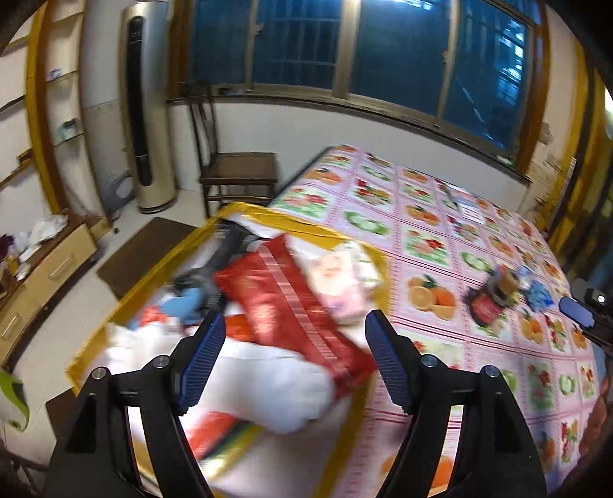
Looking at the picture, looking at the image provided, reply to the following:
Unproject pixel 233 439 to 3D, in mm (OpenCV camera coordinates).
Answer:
(-48, 146, 136)

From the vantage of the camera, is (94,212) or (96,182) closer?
(96,182)

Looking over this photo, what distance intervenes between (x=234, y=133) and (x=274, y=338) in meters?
1.677

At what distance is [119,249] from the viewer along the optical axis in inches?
27.01

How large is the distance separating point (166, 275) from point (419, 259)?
374mm

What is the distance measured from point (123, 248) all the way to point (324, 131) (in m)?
1.262

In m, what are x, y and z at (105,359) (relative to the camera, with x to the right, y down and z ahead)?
(-0.180, 0.102, 0.153)

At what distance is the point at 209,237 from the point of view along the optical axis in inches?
11.20

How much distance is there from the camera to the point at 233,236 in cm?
27.4

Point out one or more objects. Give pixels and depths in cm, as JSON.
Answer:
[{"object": "red packet", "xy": [283, 295], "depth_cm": 19.9}, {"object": "pink fruit-print sheet", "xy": [429, 238], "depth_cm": 41.3}, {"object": "pink-and-white pack", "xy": [341, 280], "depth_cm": 23.7}, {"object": "gold-edged box", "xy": [306, 226], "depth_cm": 32.1}, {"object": "dark bottle", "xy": [494, 299], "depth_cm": 23.0}, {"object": "wooden chair", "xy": [237, 169], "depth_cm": 122.9}]

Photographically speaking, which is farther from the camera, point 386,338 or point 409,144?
point 409,144

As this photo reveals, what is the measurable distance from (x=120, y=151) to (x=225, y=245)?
199.8cm

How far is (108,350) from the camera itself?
0.511 feet

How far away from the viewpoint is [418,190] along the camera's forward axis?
58.3cm

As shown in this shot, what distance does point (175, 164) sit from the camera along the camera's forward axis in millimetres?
1810

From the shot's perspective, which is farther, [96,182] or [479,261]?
[96,182]

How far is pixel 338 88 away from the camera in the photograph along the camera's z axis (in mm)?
1226

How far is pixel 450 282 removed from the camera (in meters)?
0.322
